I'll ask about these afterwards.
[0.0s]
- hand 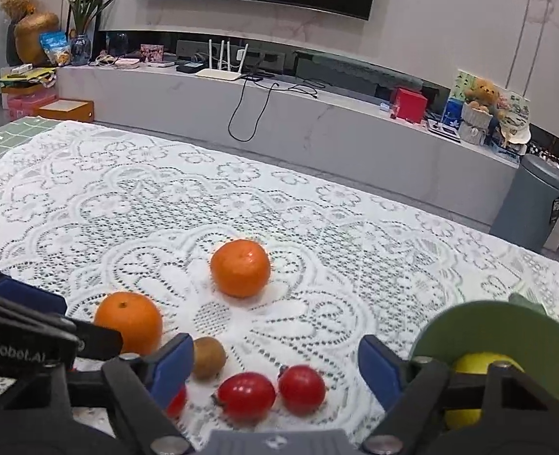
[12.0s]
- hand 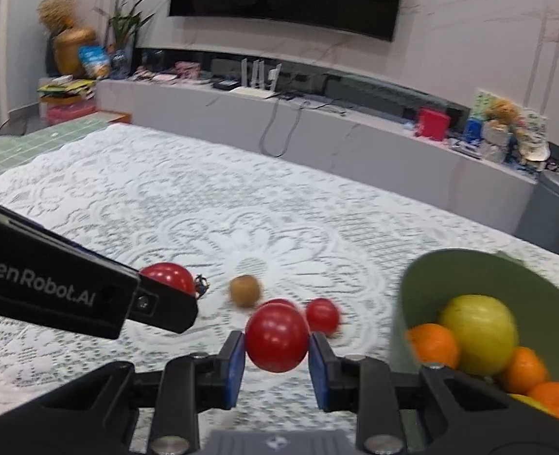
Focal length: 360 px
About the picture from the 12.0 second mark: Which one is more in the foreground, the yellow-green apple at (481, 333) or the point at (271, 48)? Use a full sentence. Out of the yellow-green apple at (481, 333) and the point at (271, 48), closest to the camera is the yellow-green apple at (481, 333).
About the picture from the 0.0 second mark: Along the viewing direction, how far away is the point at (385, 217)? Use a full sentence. The point at (385, 217) has a depth from the camera of 0.46 meters.
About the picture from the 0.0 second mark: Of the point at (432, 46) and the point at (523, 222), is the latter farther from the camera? no
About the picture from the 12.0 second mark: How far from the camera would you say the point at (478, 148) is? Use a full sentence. The point at (478, 148) appears at a camera distance of 1.53 meters.
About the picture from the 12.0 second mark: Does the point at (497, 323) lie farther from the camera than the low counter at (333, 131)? no
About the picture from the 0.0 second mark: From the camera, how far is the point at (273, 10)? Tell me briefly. The point at (273, 10) is at a depth of 1.52 meters.
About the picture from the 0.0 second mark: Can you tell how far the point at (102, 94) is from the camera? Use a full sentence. The camera is separated from the point at (102, 94) by 1.69 meters.
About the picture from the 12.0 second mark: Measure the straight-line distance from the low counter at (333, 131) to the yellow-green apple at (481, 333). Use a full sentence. The Euclidean distance from the low counter at (333, 131) to the yellow-green apple at (481, 333) measures 1.44 meters.
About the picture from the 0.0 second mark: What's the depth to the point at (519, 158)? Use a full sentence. The distance between the lens and the point at (519, 158) is 1.38 meters.
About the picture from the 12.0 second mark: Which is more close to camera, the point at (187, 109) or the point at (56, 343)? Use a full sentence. Looking at the point at (187, 109) and the point at (56, 343), what sits nearer the lens is the point at (56, 343).
